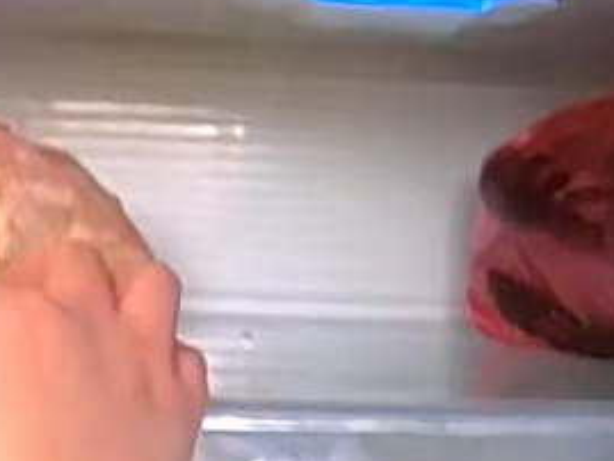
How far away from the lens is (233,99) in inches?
31.09

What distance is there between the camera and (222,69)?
0.782 meters

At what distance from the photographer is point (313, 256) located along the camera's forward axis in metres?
0.809

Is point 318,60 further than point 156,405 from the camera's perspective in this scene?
Yes

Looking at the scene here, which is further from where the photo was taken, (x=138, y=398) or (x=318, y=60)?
(x=318, y=60)

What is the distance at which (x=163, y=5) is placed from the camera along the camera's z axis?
2.517ft

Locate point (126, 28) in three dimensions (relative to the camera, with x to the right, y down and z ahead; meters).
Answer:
(-0.105, -0.117, 0.772)

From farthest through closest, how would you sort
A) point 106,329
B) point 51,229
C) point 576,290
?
1. point 576,290
2. point 51,229
3. point 106,329

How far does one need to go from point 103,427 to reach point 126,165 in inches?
17.73

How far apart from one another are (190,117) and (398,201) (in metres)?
0.134

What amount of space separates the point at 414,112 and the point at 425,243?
79mm

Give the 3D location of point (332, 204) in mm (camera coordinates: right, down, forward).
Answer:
(15, -16, 799)

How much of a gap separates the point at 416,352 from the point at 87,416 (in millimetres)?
455

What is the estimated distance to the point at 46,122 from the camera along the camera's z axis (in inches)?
30.98

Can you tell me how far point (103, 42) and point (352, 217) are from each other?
0.179m

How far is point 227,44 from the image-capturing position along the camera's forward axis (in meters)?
0.777

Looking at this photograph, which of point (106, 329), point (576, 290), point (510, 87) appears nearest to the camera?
point (106, 329)

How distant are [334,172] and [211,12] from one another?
0.389ft

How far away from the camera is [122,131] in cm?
79.5

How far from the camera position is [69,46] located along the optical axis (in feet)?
2.532

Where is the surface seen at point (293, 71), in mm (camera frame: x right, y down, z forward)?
(-8, -93, 778)

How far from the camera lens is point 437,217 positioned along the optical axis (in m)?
0.778

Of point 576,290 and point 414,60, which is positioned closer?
point 576,290
